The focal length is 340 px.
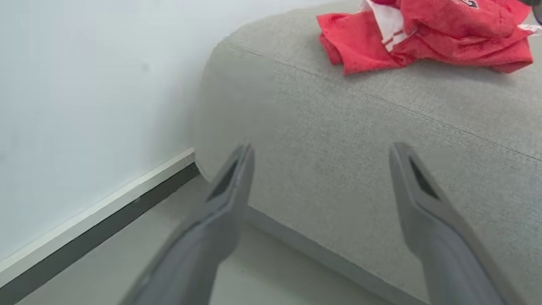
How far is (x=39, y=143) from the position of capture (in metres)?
0.41

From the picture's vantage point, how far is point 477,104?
1.066 ft

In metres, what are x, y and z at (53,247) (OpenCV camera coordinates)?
(-0.278, 0.123, 0.470)

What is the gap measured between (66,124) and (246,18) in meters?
0.35

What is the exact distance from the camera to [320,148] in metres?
0.37

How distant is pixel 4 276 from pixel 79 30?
30.2 cm

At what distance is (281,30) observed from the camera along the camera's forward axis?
0.43m

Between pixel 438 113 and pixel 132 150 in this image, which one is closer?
pixel 438 113

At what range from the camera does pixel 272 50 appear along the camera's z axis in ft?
1.32

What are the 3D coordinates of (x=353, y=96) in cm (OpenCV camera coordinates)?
(9.0, -6.1, 35.8)

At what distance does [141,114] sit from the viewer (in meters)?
0.52

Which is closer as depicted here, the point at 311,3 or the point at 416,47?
the point at 416,47

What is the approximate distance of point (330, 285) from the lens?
0.49 meters

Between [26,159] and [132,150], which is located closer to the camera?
[26,159]

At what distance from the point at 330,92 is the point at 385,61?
0.238ft

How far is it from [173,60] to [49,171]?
0.22 m

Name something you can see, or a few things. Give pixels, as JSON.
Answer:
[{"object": "seat", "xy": [430, 158]}]

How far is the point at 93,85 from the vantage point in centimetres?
43.9
